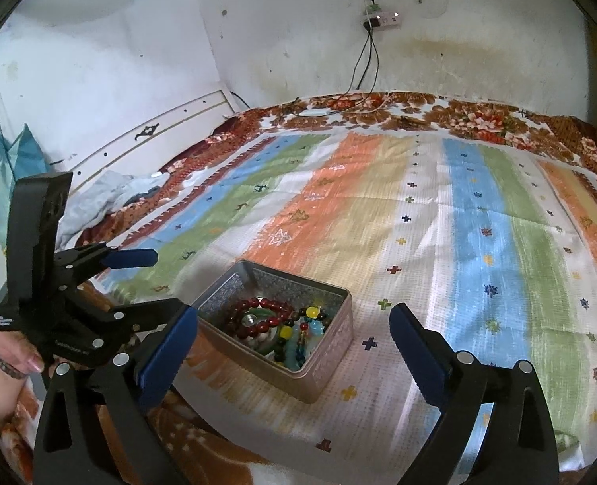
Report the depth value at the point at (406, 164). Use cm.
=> 52.3 cm
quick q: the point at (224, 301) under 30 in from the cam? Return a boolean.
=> True
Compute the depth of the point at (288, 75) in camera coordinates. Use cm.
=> 107.8 cm
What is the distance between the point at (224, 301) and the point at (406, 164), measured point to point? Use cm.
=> 49.8 cm
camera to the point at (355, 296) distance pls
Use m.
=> 0.288 m
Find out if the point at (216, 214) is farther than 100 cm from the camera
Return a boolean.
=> False
